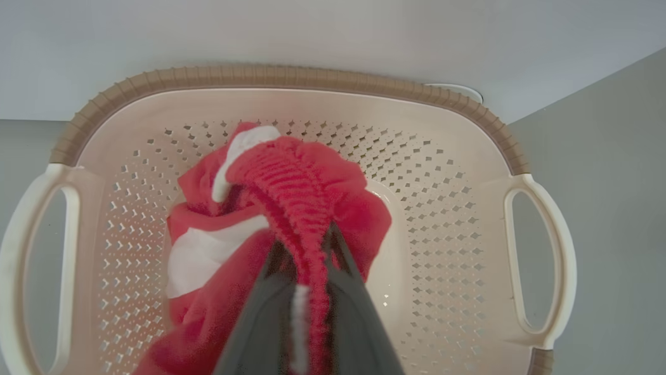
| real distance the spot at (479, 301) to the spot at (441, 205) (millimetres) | 71 |
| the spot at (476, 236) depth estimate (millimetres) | 212 |
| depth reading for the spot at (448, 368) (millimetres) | 203 |
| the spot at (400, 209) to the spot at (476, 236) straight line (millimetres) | 68 |
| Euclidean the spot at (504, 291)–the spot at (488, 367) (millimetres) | 47 |
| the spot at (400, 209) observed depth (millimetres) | 266 |
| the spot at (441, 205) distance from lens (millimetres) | 236 |
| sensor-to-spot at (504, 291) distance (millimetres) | 191 |
